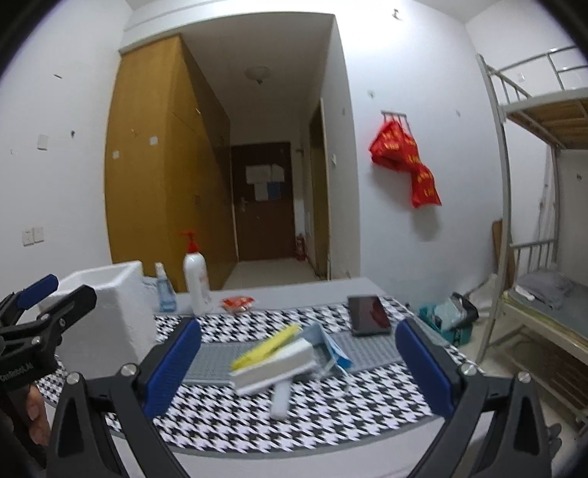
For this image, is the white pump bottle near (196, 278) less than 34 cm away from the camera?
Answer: Nope.
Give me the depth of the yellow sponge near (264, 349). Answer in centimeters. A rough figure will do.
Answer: 30
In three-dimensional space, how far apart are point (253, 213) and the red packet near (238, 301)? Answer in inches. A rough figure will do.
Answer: 141
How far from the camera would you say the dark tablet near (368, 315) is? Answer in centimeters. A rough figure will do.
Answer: 45
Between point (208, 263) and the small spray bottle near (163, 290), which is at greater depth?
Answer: point (208, 263)
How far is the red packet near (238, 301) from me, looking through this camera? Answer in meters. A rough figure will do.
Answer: 0.53
